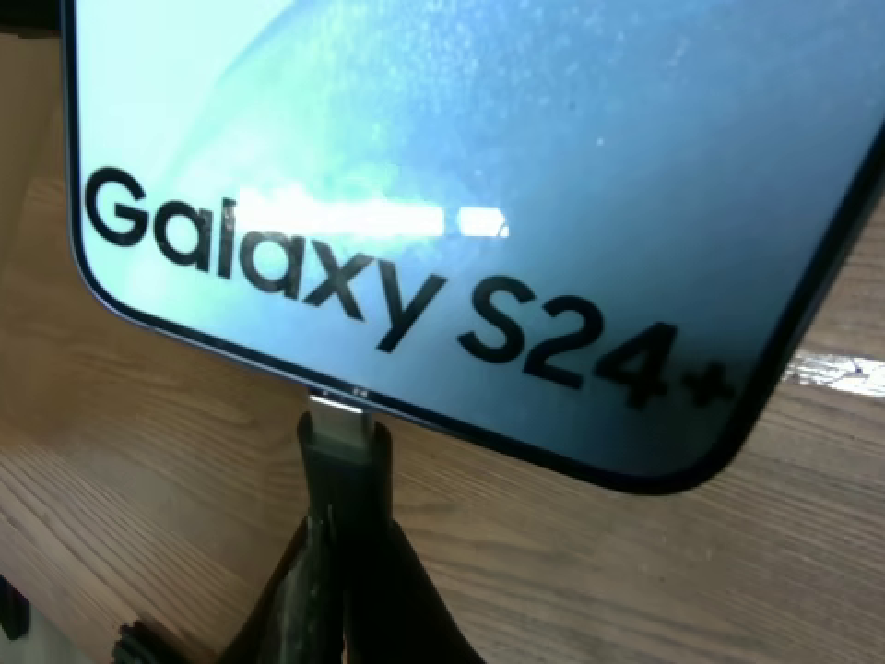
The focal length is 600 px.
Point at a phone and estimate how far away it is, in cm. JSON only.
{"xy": [493, 213], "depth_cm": 5.0}
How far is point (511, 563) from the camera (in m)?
0.372
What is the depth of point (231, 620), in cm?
47.2
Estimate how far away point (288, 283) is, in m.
0.062
